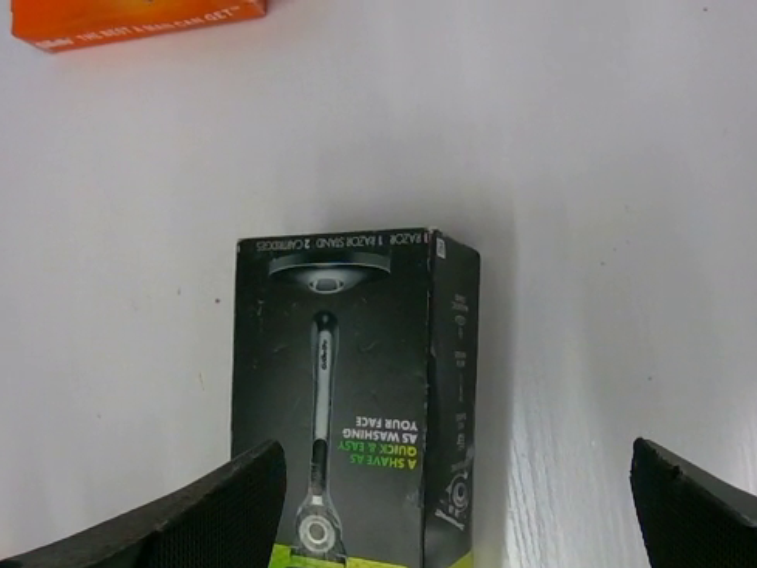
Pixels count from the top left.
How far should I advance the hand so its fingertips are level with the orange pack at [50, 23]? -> 31.4 cm
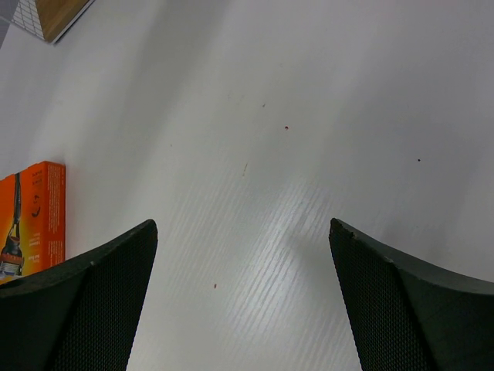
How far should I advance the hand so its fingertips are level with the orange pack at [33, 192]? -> 13.7 cm
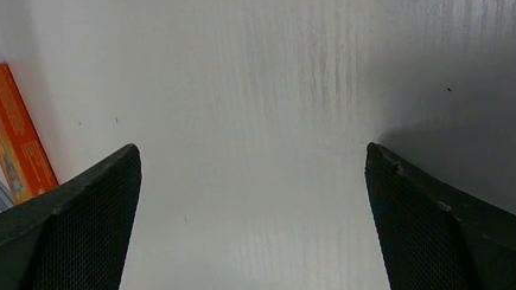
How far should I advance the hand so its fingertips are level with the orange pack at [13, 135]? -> 18.3 cm
